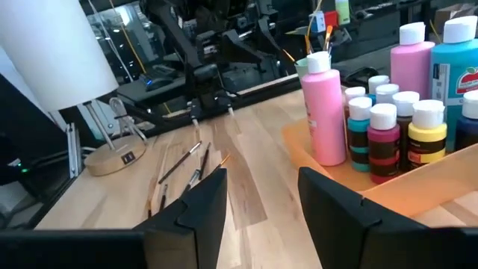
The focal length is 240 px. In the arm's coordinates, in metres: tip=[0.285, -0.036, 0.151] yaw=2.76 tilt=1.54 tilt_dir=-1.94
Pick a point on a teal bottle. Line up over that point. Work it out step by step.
Teal bottle: pixel (461, 67)
Where the gripper would land: below the image
Offset right in the image ≈ 0.233 m
Offset up in the image ≈ 0.186 m
Image right, in the arm's axes = (cos(yaw), sin(yaw)) = (cos(2.76), sin(2.76)) = (-0.928, 0.372)
Image up, in the arm's axes = (-sin(yaw), cos(yaw)) = (-0.372, -0.928)
Move = offset right · image right + offset up · image up = 0.233 · (-0.928, 0.372) + 0.186 · (-0.372, -0.928) = (-0.285, -0.086) m
New position = tip + move = (0.285, -0.036) + (-0.285, -0.086) = (0.000, -0.122) m
Distance to move = √((-0.285)² + (-0.086)²) = 0.298 m
Lined up before the move (within 0.02 m)? 0.298 ≥ 0.02, so no
